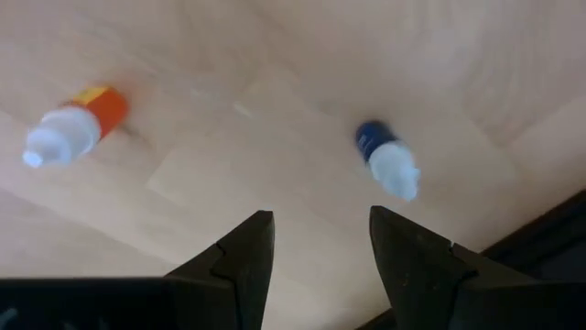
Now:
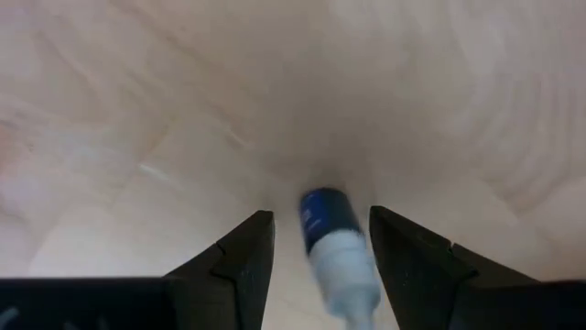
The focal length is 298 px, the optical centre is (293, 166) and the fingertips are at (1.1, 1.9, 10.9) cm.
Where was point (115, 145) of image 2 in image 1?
[215, 89]
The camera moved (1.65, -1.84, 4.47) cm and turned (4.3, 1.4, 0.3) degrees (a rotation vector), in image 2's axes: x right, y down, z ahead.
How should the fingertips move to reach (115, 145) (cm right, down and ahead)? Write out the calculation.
In image 1: (215, 89)
Lens distortion: small
With the camera's turn undone = (215, 89) rotated by (-4.3, -1.4, -0.3) degrees = (208, 112)
Disparity in x = 208 − 115 = 93 px
Pixels from centre = 208 − 293 = -85 px
Depth = (focal length × move right − pixels from centre × move ahead) ÷ disparity = (298 × 1.65 − (-85) × 4.47) ÷ 93 = (491.7 − (-379.95)) ÷ 93 = 871.65 ÷ 93 = 9.4 cm
Right of the camera = (x − centre x) × depth ÷ focal length = (115 − 293) × 9.4 ÷ 298 = -5.6 cm
Down from the camera = (y − centre y) × depth ÷ focal length = (145 − 166) × 9.4 ÷ 298 = -0.7 cm
From the fingertips = (right, down, depth) − fingertips = (-5.6, -0.7, 9.4) − (1.1, 1.9, 10.9) = (-6.7, -2.6, -1.5) cm
Between the fingers? no
